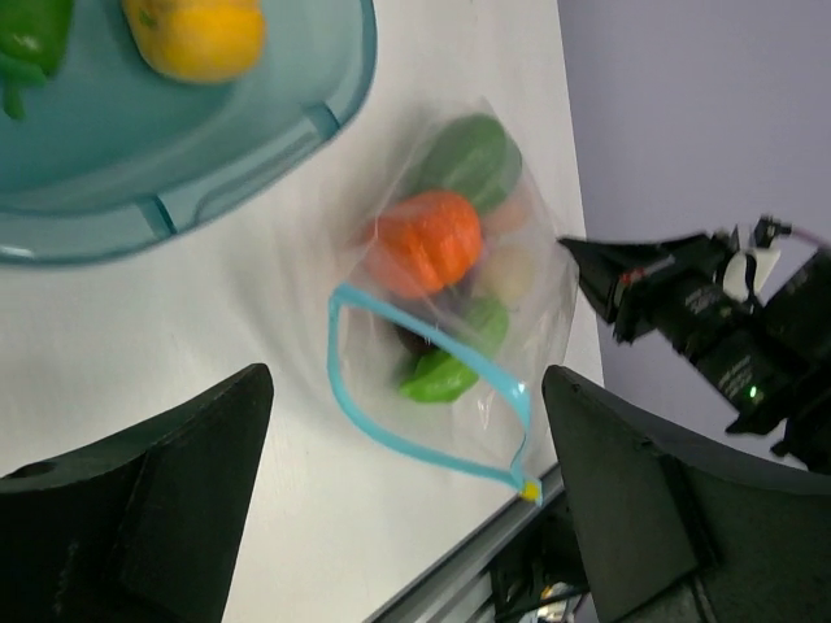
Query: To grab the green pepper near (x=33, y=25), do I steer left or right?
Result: Left.
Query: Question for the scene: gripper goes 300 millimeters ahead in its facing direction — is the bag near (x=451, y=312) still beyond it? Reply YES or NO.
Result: NO.
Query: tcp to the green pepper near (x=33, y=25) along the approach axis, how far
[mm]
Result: Approximately 134 millimeters.
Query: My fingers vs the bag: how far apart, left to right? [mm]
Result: Right by 25 millimeters.
